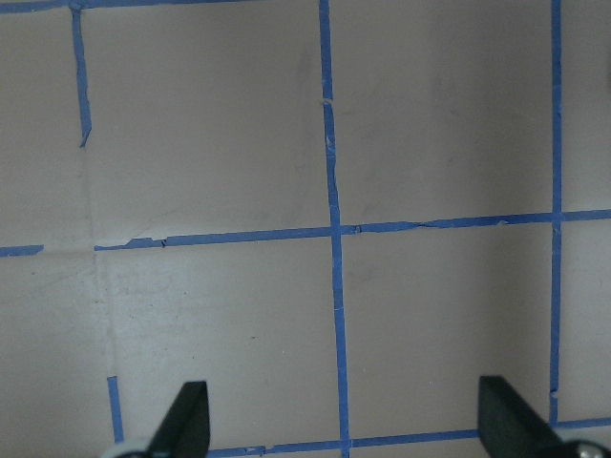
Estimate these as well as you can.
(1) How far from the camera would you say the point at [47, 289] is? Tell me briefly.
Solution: The camera sees the point at [47, 289] at a depth of 461 millimeters.
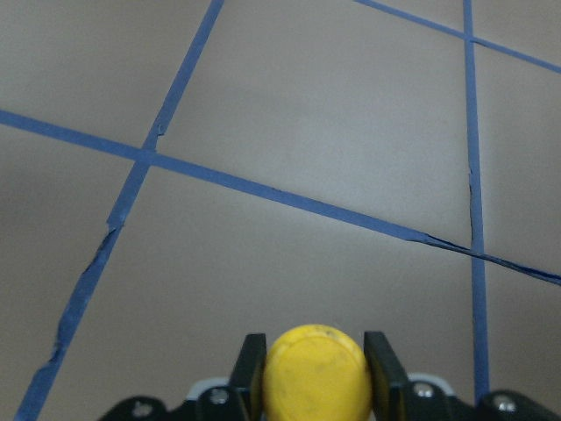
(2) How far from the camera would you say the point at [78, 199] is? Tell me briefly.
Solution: The camera sees the point at [78, 199] at a depth of 245 millimeters.
